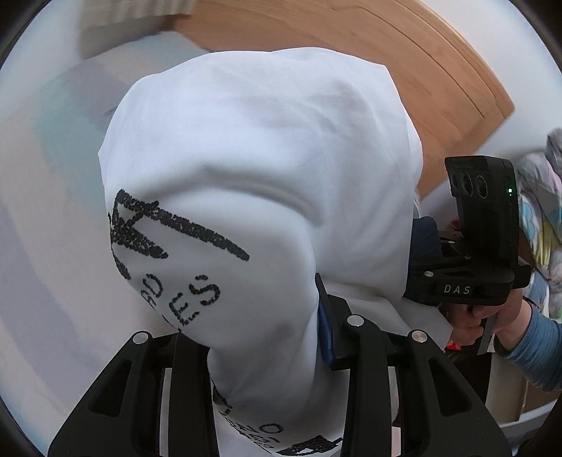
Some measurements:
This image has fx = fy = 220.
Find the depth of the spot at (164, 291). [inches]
Approx. 2.6 in
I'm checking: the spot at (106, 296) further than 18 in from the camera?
No
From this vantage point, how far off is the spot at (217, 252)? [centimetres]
Approx. 7.0 cm
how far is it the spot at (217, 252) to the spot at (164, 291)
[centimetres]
Approx. 2.5 cm
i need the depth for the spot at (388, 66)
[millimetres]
Approx. 476 mm
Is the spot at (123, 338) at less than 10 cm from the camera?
No
